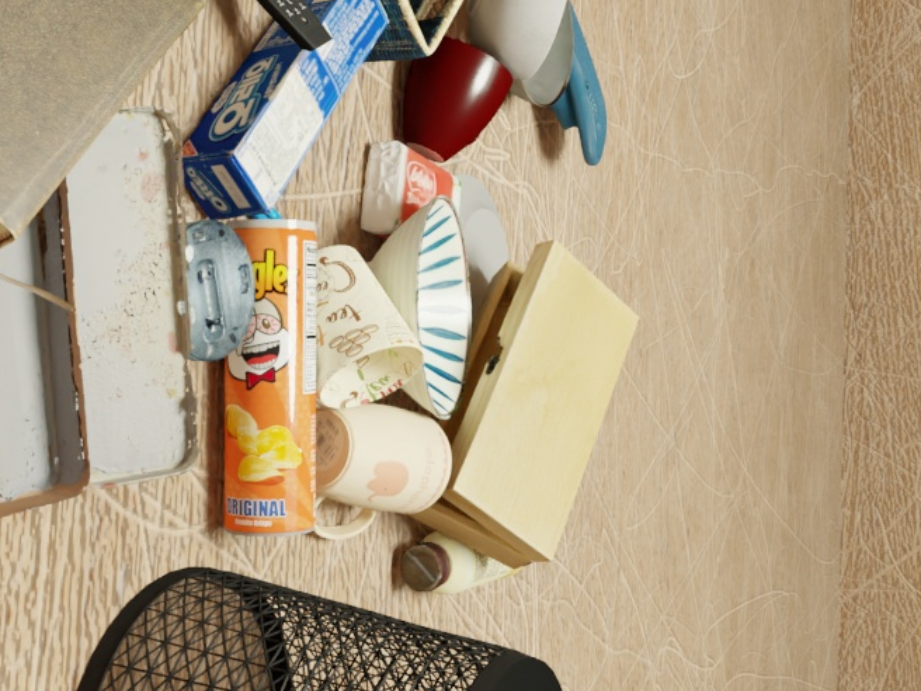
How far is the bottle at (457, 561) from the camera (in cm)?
114.4
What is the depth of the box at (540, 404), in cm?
110.3
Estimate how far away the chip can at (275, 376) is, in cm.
88.3
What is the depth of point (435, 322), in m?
0.989
